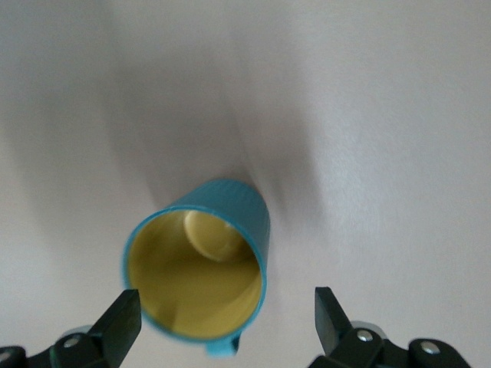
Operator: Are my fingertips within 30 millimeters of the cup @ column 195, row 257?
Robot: Nope
